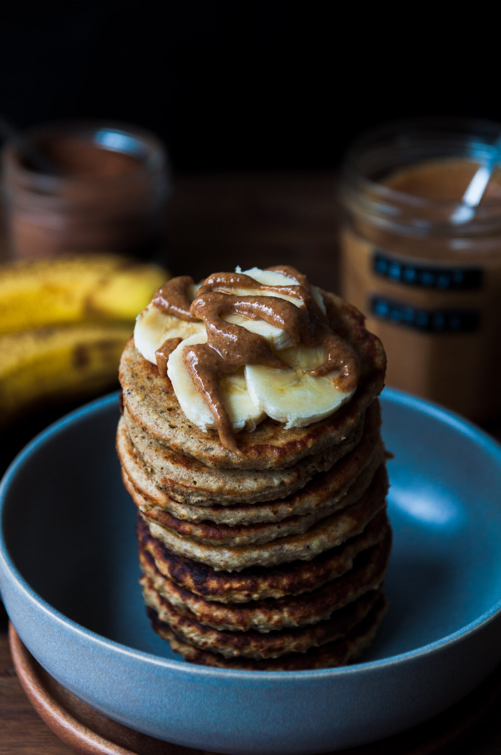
the nut butter drizzle on banana at (244,340) camera range (metres): 0.398
range to the banana slice at (295,388) (metres): 0.401
camera depth of point (163,308) (metres): 0.429
viewer distance to the pancake at (269,434) (metres): 0.400
the pancake at (269,434) / the banana slice at (295,388) distance (metres): 0.017
camera-to-point (393,437) distance (metres): 0.545
point (313,402) distance to camera (metres): 0.398
